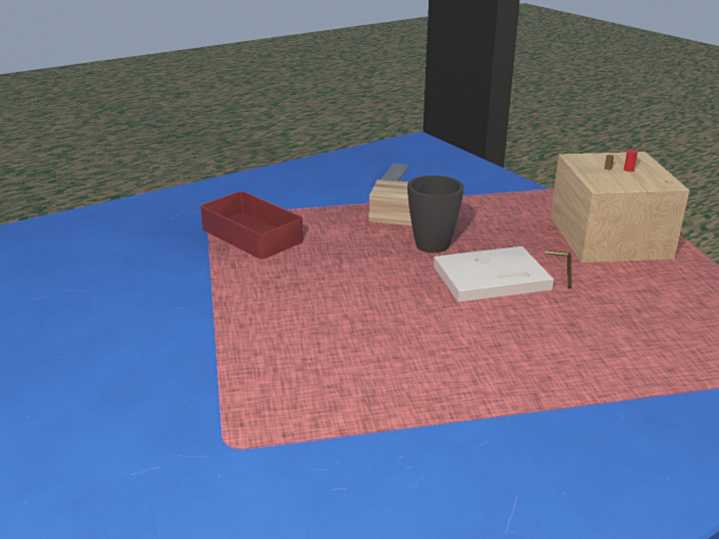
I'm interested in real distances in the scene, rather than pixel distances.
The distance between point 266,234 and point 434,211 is 6.2 inches.
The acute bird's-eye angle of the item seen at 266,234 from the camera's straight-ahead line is 46 deg.
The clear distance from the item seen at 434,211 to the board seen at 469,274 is 0.9 inches.
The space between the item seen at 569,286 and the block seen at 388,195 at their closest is 5.1 inches.
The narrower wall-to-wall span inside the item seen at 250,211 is 2.0 inches.
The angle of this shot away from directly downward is 61 deg.
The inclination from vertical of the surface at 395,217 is 0 deg.
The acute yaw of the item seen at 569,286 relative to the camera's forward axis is 13 deg.
